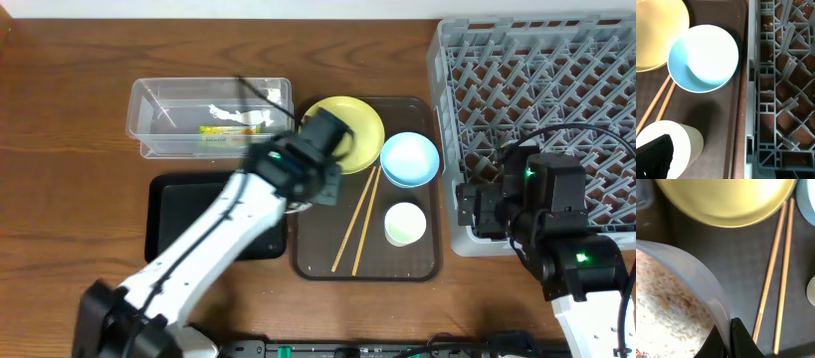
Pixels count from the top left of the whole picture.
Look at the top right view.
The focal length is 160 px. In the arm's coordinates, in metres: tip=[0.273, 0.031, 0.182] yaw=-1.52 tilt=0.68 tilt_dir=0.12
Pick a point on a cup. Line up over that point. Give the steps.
Cup: at (685, 142)
Where the gripper would land: (754, 139)
Offset right in the image ≈ -0.085 m
Offset up in the image ≈ -0.005 m
Image right, in the arm's axes = (cos(yaw), sin(yaw)) = (cos(-1.52), sin(-1.52)) = (0.051, -0.999)
Image up, in the arm's axes = (-sin(yaw), cos(yaw)) = (0.999, 0.051)
Move = offset right × image right + offset up × image up = -0.085 × (0.051, -0.999) + (-0.005) × (0.999, 0.051) = (-0.009, 0.085) m
Target = tip + move = (0.273, 0.031) + (-0.009, 0.085) = (0.264, 0.116) m
Length of the move = √((-0.009)² + 0.085²) = 0.085 m
Lined up to begin with (within 0.02 m)? 0.085 ≥ 0.02, so no
